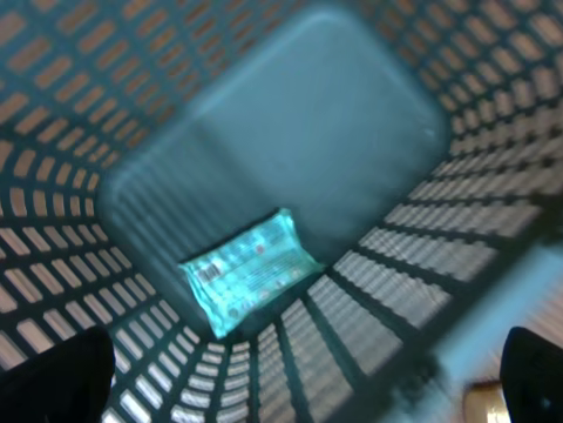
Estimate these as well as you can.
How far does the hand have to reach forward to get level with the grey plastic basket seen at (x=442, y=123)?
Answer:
13.9 inches.
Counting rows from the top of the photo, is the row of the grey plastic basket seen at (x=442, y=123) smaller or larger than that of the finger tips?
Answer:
Smaller.
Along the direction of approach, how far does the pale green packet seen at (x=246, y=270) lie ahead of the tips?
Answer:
9.9 inches.
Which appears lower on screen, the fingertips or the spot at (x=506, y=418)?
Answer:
The spot at (x=506, y=418).
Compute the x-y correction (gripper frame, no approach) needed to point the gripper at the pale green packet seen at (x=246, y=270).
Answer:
2.2 inches to the left / 5.9 inches down.
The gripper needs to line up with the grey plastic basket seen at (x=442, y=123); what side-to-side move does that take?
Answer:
6.2 inches to the right.
